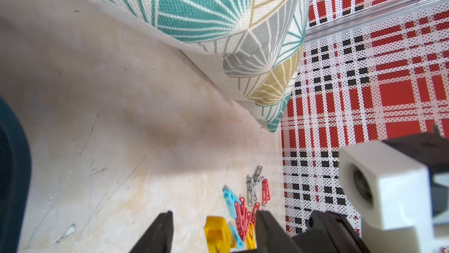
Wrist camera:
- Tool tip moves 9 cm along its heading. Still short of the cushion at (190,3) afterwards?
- no
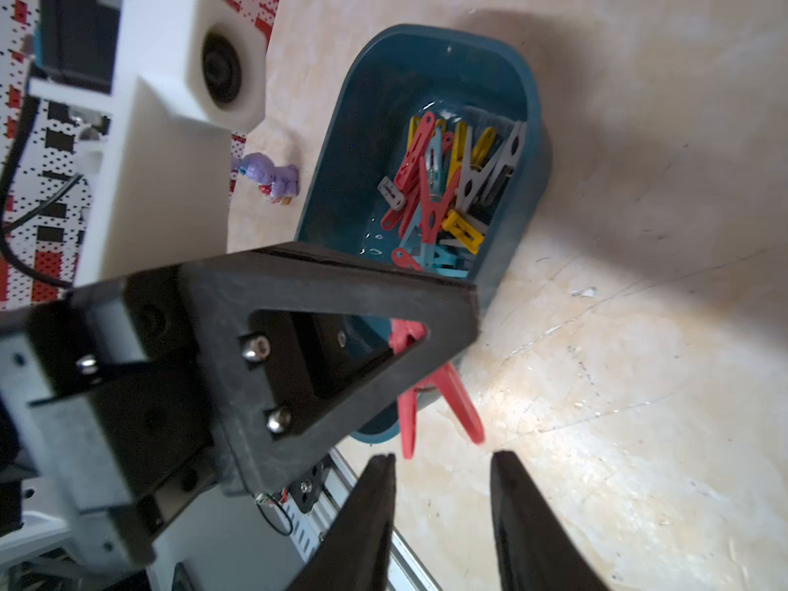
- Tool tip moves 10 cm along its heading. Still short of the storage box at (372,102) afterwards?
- yes
